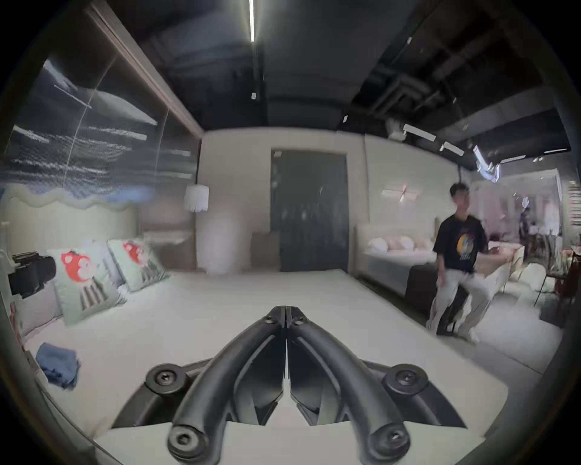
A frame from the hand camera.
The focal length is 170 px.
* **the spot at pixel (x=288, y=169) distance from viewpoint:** 2.9 metres
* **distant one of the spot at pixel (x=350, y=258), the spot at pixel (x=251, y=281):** the spot at pixel (x=350, y=258)
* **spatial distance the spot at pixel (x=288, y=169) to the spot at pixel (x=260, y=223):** 1.1 metres
